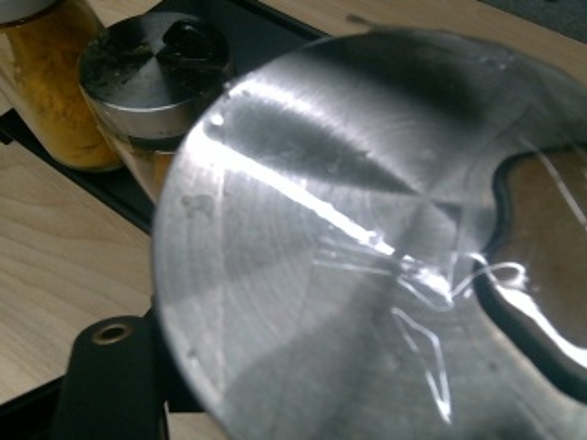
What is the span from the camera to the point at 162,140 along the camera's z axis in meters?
0.18

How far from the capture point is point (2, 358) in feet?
0.83

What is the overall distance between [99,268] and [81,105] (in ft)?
0.34

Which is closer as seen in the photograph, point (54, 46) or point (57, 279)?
point (54, 46)

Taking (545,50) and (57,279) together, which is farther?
(545,50)

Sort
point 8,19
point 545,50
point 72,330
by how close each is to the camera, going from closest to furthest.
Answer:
point 8,19 → point 72,330 → point 545,50

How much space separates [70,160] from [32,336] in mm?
112

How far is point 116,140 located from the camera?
189 mm

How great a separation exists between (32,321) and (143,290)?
0.07 meters

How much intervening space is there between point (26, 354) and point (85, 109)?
151mm

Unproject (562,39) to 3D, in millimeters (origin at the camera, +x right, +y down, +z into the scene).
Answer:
(259, -174, 359)

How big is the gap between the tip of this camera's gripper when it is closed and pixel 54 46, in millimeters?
211

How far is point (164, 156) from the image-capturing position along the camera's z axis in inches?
7.45

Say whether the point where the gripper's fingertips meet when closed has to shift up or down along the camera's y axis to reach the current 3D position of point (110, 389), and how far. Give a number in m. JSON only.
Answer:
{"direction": "down", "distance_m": 0.019}

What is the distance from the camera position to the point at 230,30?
361mm

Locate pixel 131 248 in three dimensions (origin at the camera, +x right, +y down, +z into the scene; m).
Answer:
(-0.108, 0.019, 0.280)

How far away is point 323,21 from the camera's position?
0.38 metres

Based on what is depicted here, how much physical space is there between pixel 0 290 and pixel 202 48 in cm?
21.2

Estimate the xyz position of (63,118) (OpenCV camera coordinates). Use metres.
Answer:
(-0.136, -0.061, 0.250)

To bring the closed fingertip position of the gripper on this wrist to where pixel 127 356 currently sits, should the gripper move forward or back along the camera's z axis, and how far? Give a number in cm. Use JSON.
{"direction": "back", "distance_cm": 4.1}

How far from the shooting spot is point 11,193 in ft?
1.01

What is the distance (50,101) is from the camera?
0.24m

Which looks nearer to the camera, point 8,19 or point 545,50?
point 8,19

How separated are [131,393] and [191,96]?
133 mm

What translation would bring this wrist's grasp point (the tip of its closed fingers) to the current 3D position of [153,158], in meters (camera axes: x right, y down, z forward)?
(-0.083, -0.035, 0.080)

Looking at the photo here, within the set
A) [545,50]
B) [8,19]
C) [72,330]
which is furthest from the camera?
[545,50]

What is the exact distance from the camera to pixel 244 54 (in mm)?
346
